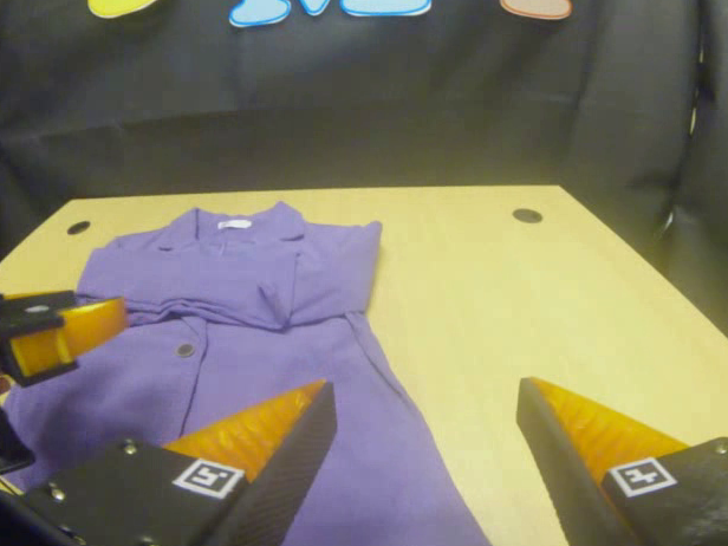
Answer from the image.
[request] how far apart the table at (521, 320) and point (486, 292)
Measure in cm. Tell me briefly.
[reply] Straight-line distance, the table at (521, 320) to point (486, 292): 6.3 cm.
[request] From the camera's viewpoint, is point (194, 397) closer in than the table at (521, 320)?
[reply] yes
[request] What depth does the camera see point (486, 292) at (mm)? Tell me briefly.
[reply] The range from the camera to point (486, 292) is 437 mm.
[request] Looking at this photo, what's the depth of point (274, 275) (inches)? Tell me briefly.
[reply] The distance from the camera to point (274, 275) is 16.6 in.
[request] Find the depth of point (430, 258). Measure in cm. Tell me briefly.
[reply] Looking through the camera, point (430, 258) is about 50.4 cm away.
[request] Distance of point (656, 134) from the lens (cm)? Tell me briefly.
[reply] The range from the camera to point (656, 134) is 54.2 cm.
